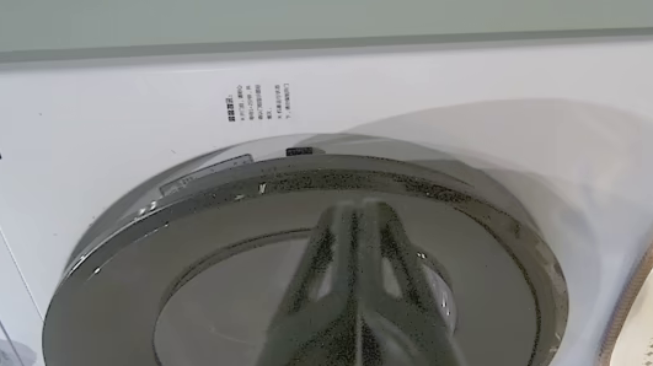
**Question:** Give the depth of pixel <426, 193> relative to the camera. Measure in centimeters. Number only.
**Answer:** 44.8

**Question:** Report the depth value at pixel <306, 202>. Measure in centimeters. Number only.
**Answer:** 45.3

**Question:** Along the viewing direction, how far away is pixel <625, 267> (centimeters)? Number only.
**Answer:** 58.5

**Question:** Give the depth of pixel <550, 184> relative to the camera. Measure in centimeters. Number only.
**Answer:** 50.6

